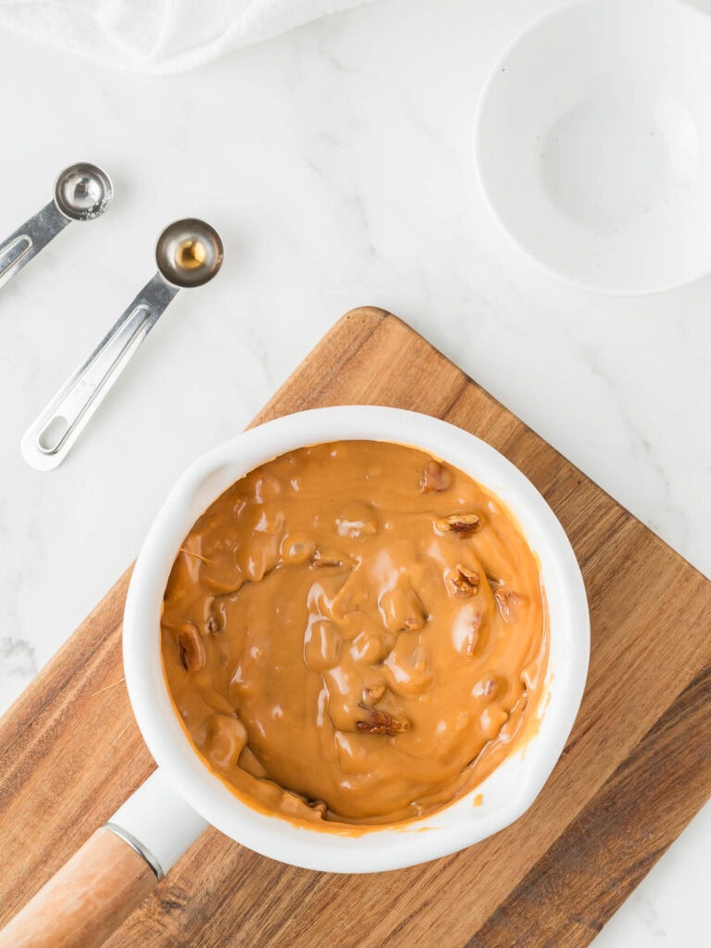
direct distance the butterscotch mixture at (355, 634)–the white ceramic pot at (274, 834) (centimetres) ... 7.3
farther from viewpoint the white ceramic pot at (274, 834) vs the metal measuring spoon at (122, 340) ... metal measuring spoon
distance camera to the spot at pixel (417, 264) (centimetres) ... 58.5
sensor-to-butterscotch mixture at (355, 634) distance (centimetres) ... 51.1
